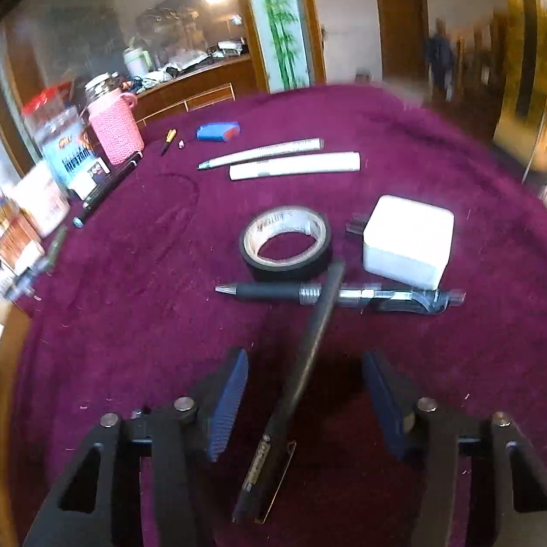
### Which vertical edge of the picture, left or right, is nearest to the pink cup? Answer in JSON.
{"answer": "left"}

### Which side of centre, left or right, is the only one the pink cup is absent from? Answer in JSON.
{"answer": "right"}

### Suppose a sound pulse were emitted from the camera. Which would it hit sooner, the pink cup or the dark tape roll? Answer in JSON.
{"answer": "the dark tape roll"}

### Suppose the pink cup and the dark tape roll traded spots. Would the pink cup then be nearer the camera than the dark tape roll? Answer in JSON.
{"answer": "yes"}

